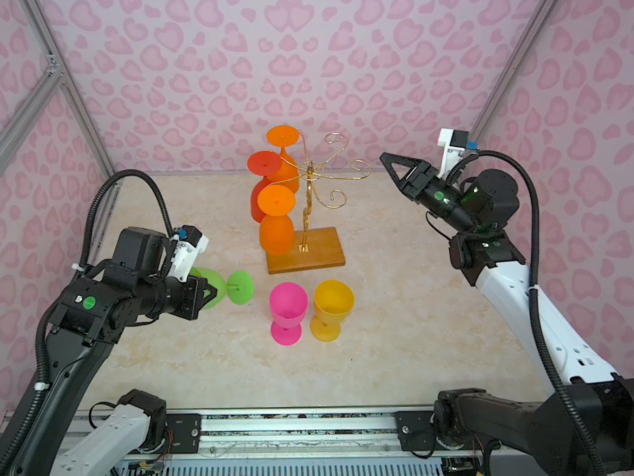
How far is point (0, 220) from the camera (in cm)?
77.6
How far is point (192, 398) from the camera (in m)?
0.800
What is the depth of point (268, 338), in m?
0.874
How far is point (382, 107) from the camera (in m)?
1.077
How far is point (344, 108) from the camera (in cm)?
108.3
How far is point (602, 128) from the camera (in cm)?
74.3
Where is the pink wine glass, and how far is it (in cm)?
(288, 300), 82.0 cm
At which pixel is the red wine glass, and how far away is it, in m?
(266, 164), 0.778 m
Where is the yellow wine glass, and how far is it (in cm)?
(334, 299), 80.4 cm
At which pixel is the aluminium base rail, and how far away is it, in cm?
(343, 439), 74.6 cm
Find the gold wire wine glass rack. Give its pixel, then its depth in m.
(311, 173), 0.788 m
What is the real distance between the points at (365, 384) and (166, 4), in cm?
99.2
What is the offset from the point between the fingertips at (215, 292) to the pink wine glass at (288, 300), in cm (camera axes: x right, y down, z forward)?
14.5, 5.4, 14.2
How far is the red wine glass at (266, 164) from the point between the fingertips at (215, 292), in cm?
28.6
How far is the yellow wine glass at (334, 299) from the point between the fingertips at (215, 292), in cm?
28.1
